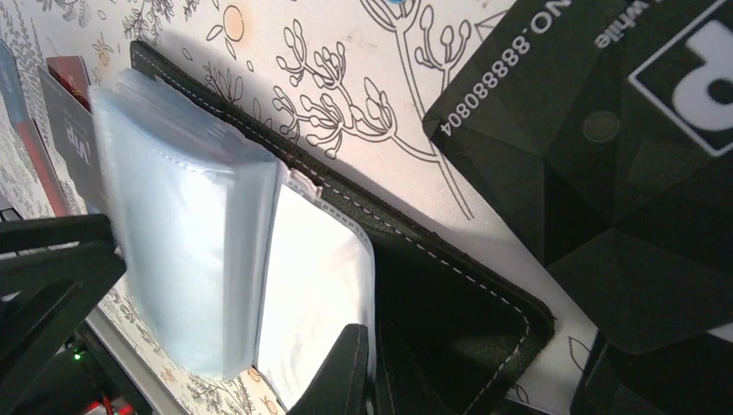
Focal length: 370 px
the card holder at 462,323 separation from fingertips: 0.027 metres
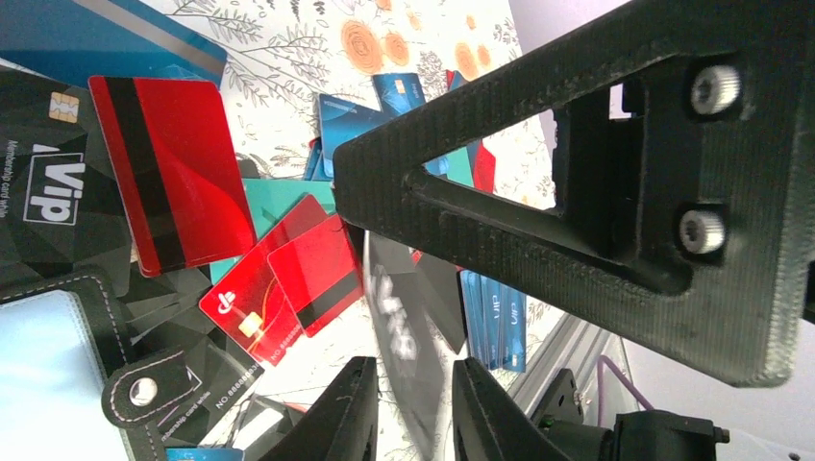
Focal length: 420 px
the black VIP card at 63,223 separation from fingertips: 0.155 metres
